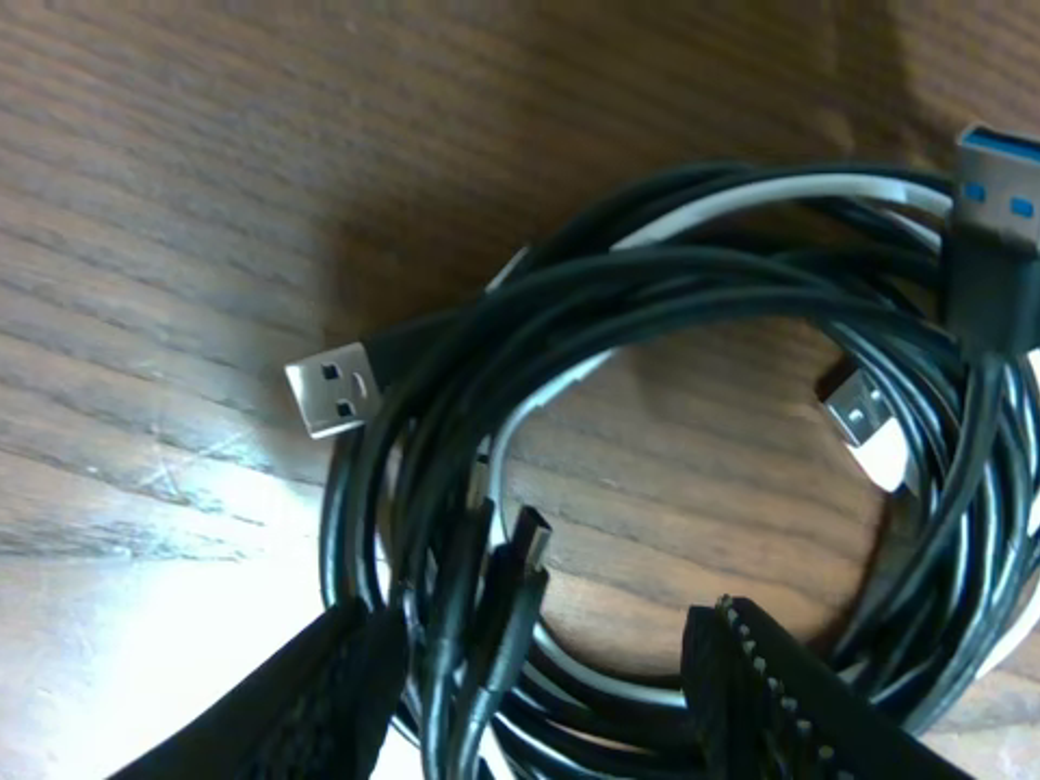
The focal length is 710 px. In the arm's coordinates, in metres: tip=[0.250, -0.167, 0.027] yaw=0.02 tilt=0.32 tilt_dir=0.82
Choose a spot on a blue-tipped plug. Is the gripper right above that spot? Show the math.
Blue-tipped plug: pixel (1012, 193)
Spot straight below the gripper: (539, 638)
Offset right in the image ≈ 0.055 m
Offset up in the image ≈ 0.059 m
Image right, in the arm's axes = (cos(yaw), sin(yaw)) = (cos(0.02), sin(0.02)) = (1.000, 0.020)
Image up, in the arm's axes = (-sin(yaw), cos(yaw)) = (-0.020, 1.000)
Move = offset right × image right + offset up × image up = 0.055 × (1.000, 0.020) + 0.059 × (-0.020, 1.000) = (0.054, 0.060) m
Goal = tip + move = (0.250, -0.167) + (0.054, 0.060) = (0.304, -0.107) m
Length of the move = √(0.054² + 0.060²) = 0.081 m
Lined up (within 0.02 m)? 0.081 ≥ 0.02, so no
